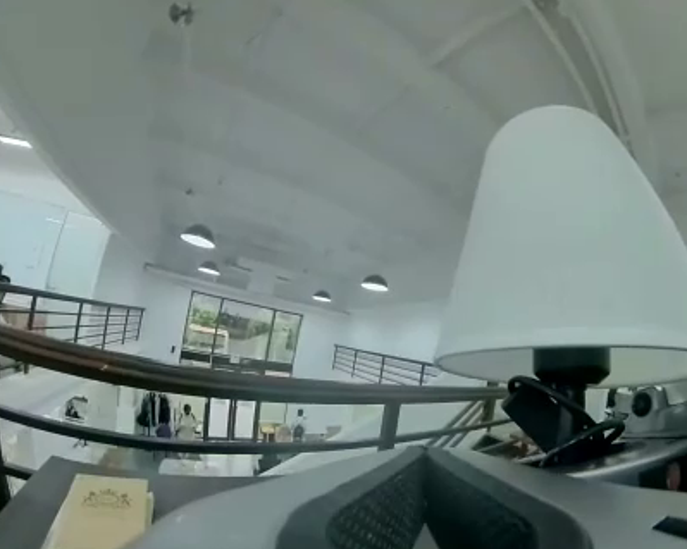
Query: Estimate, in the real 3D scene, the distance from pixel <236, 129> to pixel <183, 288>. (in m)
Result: It's about 5.33 m.
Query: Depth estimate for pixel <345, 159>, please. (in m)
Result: That's 3.93 m.
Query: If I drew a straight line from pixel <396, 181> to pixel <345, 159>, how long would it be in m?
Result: I get 0.86 m.
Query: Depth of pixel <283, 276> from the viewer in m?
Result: It's about 7.10 m away.
